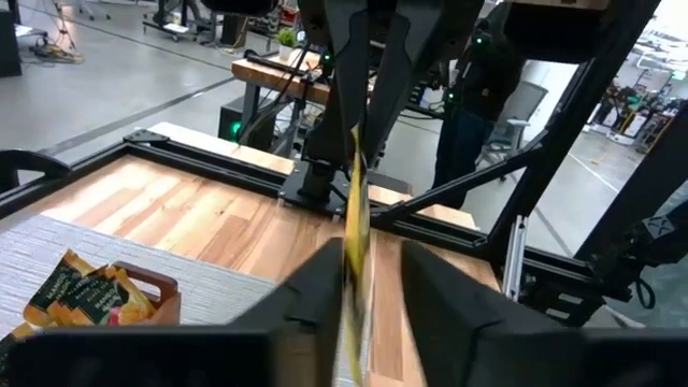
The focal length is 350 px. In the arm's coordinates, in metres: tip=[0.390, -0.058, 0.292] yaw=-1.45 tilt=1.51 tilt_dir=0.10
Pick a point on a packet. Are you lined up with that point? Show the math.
Packet: pixel (355, 215)
Spot straight below the gripper: below the image
Gap right in the image ≈ -0.011 m
Gap up in the image ≈ 0.003 m
Image right, in the arm's axes = (cos(yaw), sin(yaw)) = (cos(-1.45), sin(-1.45)) = (0.121, -0.993)
Image up, in the arm's axes = (-sin(yaw), cos(yaw)) = (0.993, 0.121)
Move = gap right · image right + gap up · image up = -0.011 · (0.121, -0.993) + 0.003 · (0.993, 0.121) = (0.002, 0.011) m
Goal = tip + move = (0.390, -0.058) + (0.002, 0.011) = (0.392, -0.047) m
Length of the move = √(0.002² + 0.011²) = 0.011 m
Lined up (within 0.02 m)? 0.011 < 0.02, so yes
